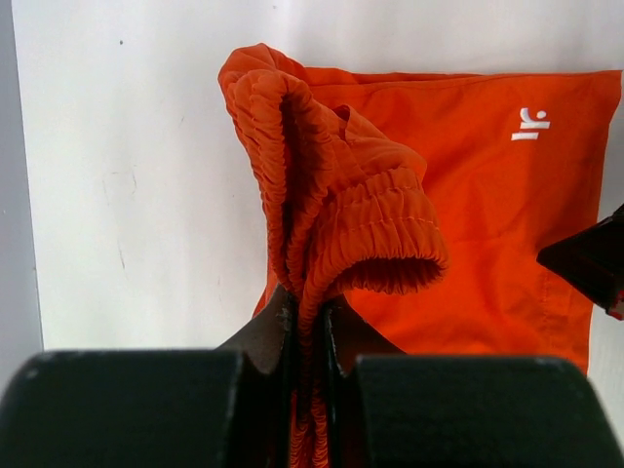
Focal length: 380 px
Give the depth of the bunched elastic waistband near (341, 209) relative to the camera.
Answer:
Looks like 10.9 cm.
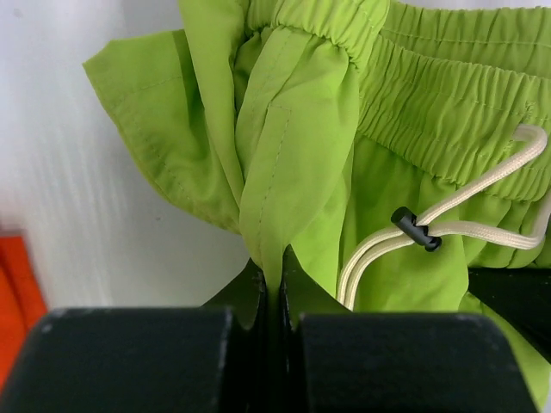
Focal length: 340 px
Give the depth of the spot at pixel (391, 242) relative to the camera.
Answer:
Looks like 17.1 cm.
